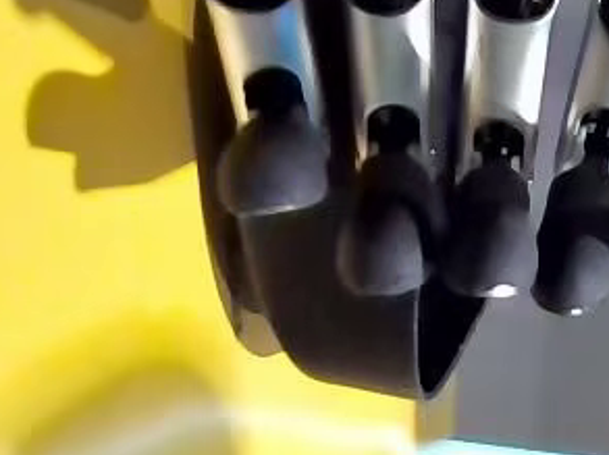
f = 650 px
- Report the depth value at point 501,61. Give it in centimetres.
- 11.0 centimetres
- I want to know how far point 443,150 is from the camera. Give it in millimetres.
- 131 millimetres
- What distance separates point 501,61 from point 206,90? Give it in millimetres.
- 79 millimetres
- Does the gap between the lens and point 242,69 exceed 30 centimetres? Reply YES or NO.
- NO
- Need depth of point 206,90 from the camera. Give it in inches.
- 6.6 inches
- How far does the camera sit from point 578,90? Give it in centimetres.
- 11.4 centimetres
